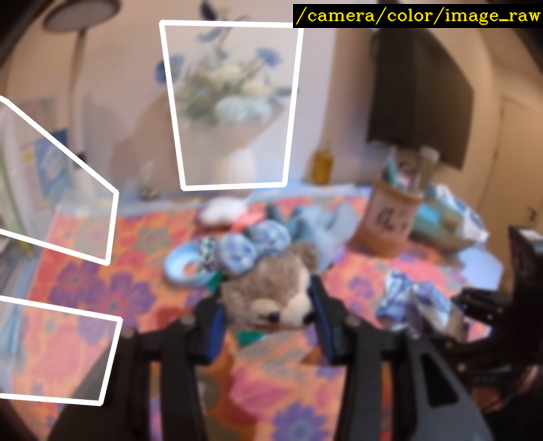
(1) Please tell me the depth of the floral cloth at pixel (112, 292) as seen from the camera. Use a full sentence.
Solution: The floral cloth at pixel (112, 292) lies at roughly 20.0 centimetres from the camera.
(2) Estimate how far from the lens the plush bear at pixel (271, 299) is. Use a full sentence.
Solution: The depth of the plush bear at pixel (271, 299) is 9.1 centimetres.
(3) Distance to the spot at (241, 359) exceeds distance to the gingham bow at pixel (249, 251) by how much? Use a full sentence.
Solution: Measured from the camera, the spot at (241, 359) sits behind the gingham bow at pixel (249, 251) by 6.6 centimetres.
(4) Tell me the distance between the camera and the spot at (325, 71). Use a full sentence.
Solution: The distance between the lens and the spot at (325, 71) is 43.1 centimetres.
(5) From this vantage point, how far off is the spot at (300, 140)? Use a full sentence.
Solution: The spot at (300, 140) lies at roughly 52.9 centimetres from the camera.
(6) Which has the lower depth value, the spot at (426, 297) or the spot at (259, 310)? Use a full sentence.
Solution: When the spot at (426, 297) and the spot at (259, 310) are compared by distance to the camera, the closer is the spot at (259, 310).
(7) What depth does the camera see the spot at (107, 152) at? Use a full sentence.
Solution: The camera is separated from the spot at (107, 152) by 35.4 centimetres.
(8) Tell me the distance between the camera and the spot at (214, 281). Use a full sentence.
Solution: The z-distance from the camera to the spot at (214, 281) is 24.4 centimetres.
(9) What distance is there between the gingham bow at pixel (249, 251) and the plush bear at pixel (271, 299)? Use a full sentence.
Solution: The gingham bow at pixel (249, 251) and the plush bear at pixel (271, 299) are 2.5 centimetres apart.
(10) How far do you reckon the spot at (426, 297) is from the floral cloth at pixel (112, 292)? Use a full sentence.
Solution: Measured point to point, the spot at (426, 297) and the floral cloth at pixel (112, 292) are 33.5 centimetres apart.
